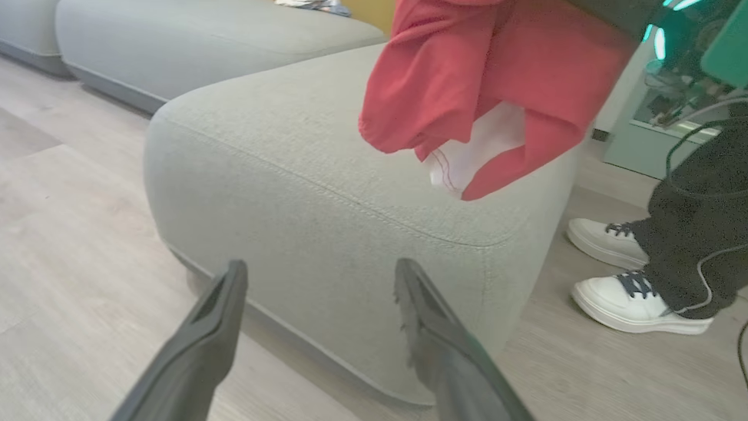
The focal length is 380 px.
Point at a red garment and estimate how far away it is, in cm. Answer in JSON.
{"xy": [492, 43], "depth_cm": 20.2}
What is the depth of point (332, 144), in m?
0.446
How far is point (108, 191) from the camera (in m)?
0.944
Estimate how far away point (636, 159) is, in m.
1.429
